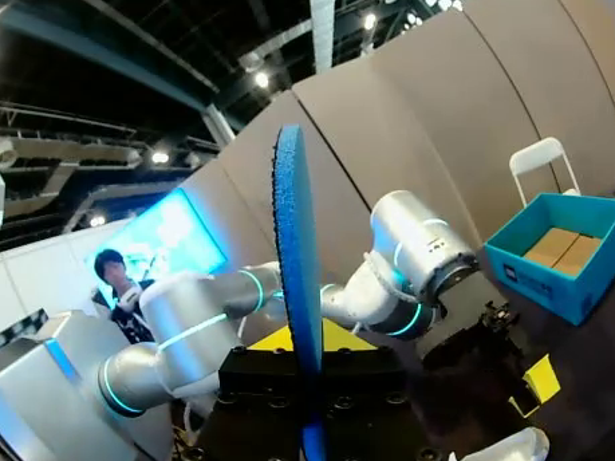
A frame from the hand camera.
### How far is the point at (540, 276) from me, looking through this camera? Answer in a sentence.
From the look of it, the point at (540, 276) is 0.47 m from the camera.

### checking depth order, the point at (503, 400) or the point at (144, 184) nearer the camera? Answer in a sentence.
Of the point at (503, 400) and the point at (144, 184), the one in front from the camera's view is the point at (503, 400).

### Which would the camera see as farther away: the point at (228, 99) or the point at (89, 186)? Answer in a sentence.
Out of the point at (228, 99) and the point at (89, 186), the one further from the camera is the point at (228, 99).

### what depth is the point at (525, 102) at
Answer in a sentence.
Relative to the camera, the point at (525, 102) sits at a depth of 1.39 m.

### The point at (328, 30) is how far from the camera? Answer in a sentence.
The point at (328, 30) lies at roughly 4.50 m from the camera.

